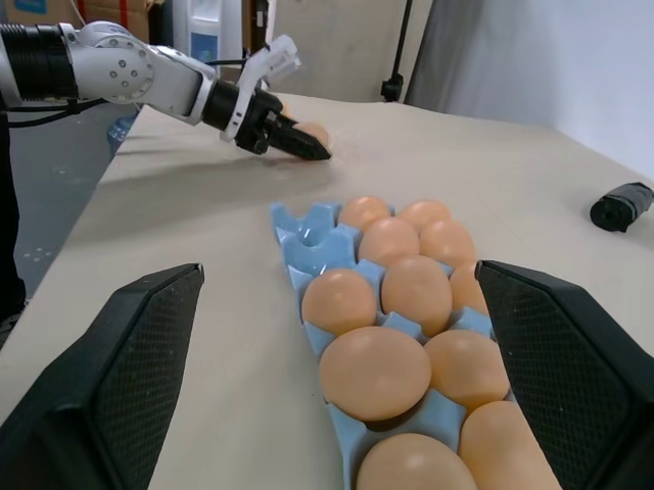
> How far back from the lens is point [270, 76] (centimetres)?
40.8 centimetres.
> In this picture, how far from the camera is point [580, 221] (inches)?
18.8 inches.
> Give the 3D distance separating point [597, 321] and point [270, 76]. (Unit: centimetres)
40.0 centimetres.
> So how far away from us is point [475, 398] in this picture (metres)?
0.189 metres.
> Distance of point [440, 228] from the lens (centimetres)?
30.4 centimetres.
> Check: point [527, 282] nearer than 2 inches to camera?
No.
